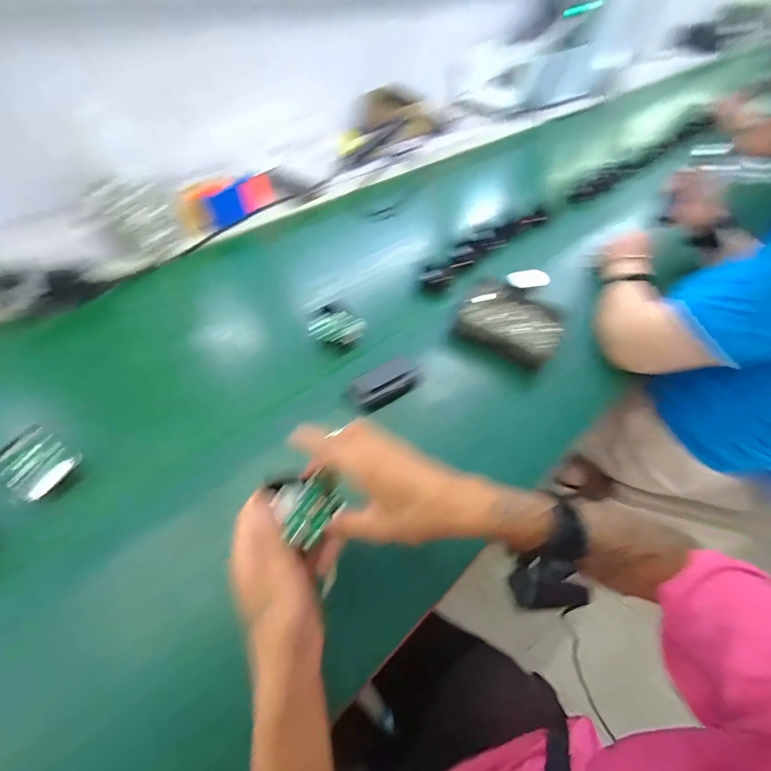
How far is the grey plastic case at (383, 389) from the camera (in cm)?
49.2
